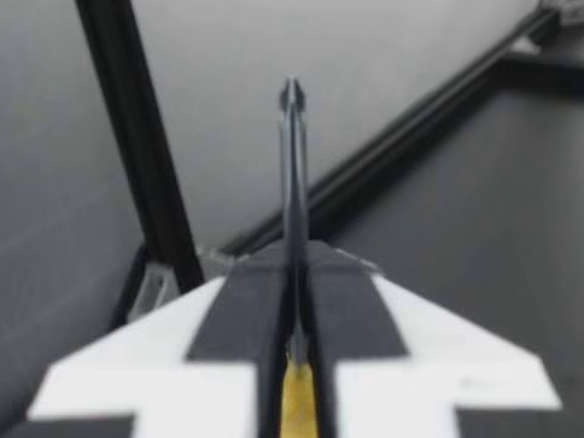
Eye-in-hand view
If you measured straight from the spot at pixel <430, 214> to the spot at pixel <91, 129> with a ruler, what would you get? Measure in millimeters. 234 millimeters
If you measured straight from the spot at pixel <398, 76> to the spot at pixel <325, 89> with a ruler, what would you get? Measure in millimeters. 96 millimeters
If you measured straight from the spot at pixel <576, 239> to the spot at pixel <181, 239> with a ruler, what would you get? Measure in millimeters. 240 millimeters
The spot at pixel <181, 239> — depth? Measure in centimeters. 43.3 centimeters
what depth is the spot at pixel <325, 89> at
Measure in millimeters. 547 millimeters
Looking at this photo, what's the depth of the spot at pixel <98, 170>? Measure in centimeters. 41.8 centimeters
